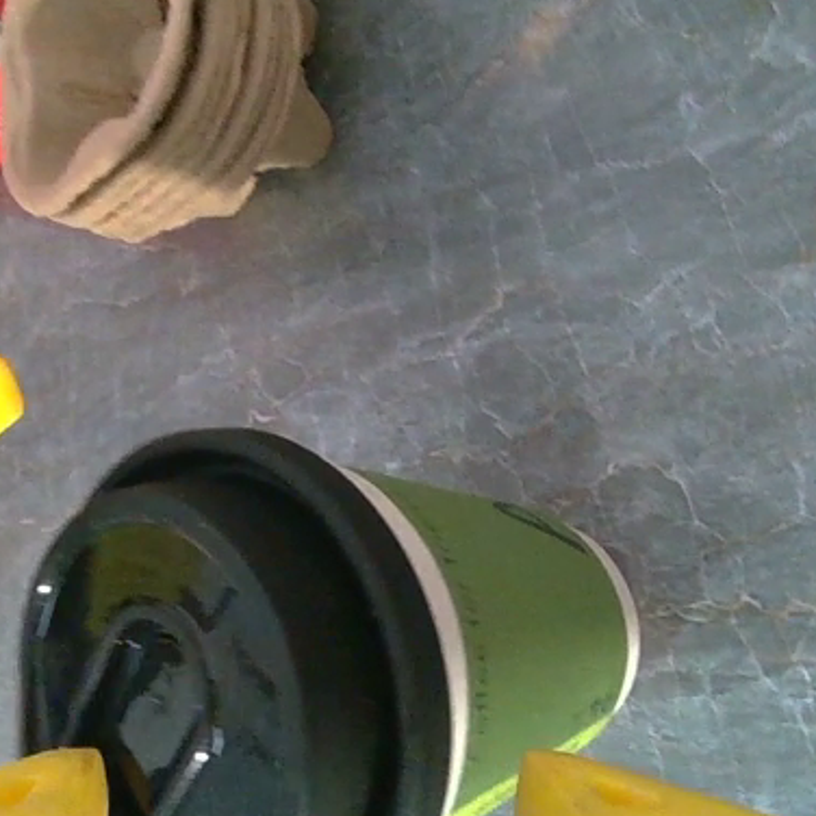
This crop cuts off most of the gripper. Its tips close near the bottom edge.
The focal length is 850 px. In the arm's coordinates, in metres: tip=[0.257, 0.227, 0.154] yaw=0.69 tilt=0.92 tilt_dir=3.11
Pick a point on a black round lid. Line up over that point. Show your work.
Black round lid: at (211, 643)
Spot straight below the gripper: (743, 671)
Gap right in the image: about -0.029 m
Gap up in the image: about 0.014 m
Image right, in the arm's axes = (cos(yaw), sin(yaw)) = (cos(0.69), sin(0.69)) = (0.771, 0.637)
Image up, in the arm's axes = (-sin(yaw), cos(yaw)) = (-0.637, 0.771)
Move = gap right * image right + gap up * image up = -0.029 * (0.771, 0.637) + 0.014 * (-0.637, 0.771) = (-0.031, -0.008) m
Target = tip + move = (0.257, 0.227) + (-0.031, -0.008) = (0.226, 0.219) m
Distance to move = sqrt((-0.031)^2 + (-0.008)^2) = 0.032 m
Already lined up (within 0.02 m)? 0.032 >= 0.02, so no
